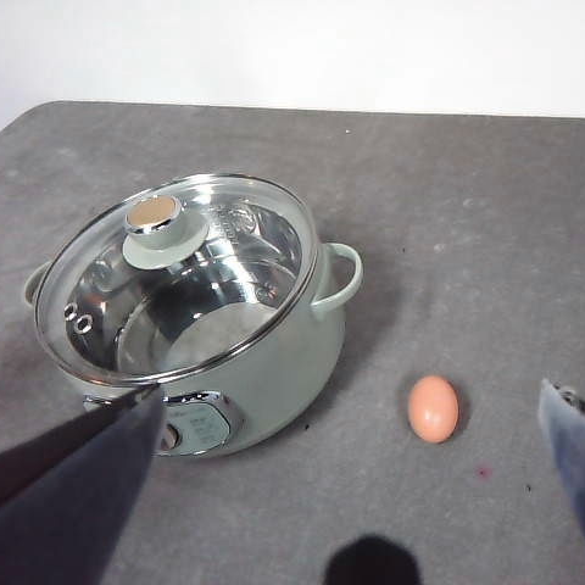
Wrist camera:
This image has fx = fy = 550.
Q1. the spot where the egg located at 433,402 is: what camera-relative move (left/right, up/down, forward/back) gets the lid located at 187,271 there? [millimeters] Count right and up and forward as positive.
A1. (+227, -111, -77)

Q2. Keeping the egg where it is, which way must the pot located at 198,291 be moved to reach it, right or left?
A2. right

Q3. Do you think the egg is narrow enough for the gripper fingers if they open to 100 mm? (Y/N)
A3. Y.

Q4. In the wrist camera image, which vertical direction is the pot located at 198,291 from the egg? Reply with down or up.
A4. up

